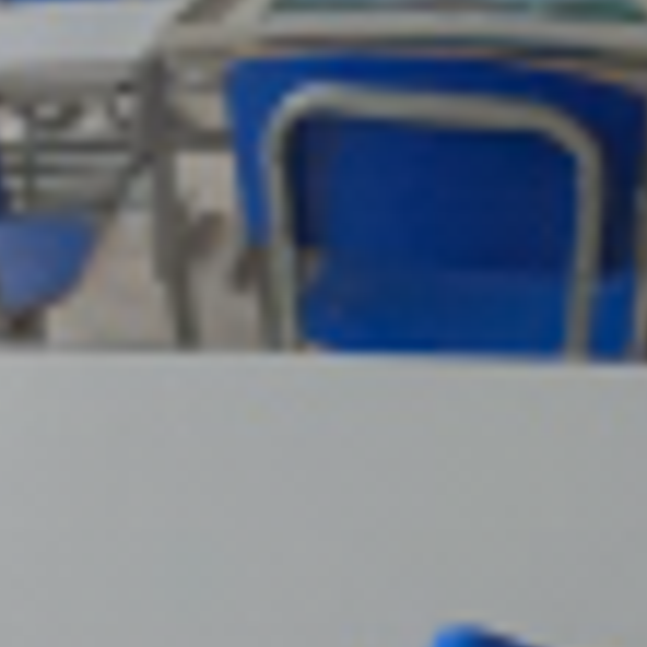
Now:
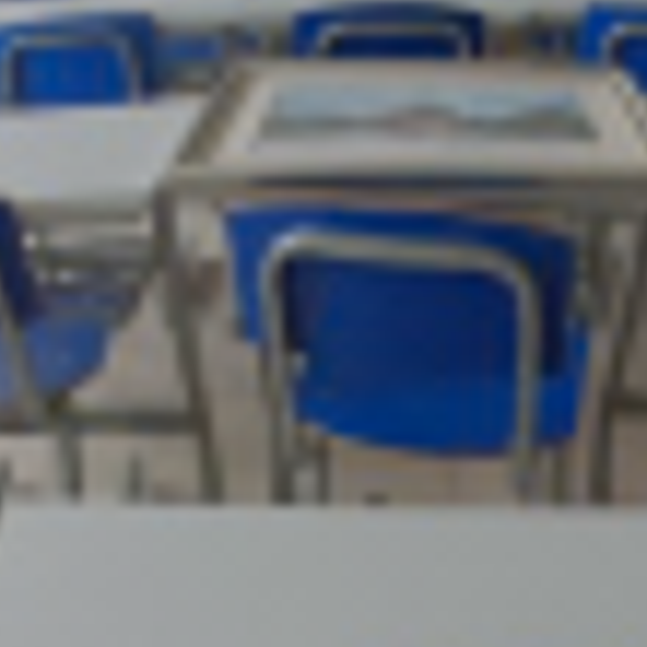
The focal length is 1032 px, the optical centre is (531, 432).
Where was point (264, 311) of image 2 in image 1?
[269, 190]
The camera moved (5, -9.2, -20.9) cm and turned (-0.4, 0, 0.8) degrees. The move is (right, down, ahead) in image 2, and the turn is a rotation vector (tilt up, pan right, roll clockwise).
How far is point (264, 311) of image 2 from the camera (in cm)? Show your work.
Same point in image 1: (269, 190)
Lens distortion: too large to triangulate
Depth ≈ 112.9 cm
